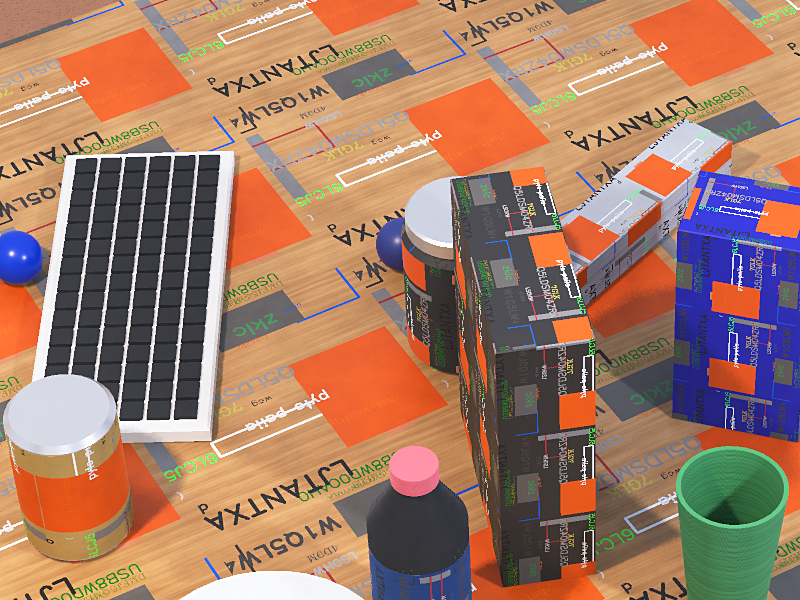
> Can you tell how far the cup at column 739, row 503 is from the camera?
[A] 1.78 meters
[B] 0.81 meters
A
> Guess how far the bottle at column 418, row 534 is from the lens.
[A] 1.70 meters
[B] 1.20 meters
A
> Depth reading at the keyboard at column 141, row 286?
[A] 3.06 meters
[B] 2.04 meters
B
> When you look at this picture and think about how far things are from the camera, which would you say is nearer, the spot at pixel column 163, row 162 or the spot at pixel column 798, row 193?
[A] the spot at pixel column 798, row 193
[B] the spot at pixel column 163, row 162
A
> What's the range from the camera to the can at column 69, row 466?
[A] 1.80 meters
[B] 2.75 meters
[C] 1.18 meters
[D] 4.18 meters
A
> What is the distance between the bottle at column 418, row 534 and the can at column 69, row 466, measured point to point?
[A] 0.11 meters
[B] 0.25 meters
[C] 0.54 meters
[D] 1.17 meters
B
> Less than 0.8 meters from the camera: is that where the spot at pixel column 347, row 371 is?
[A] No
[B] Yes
A
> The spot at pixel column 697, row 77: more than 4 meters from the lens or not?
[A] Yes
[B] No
B
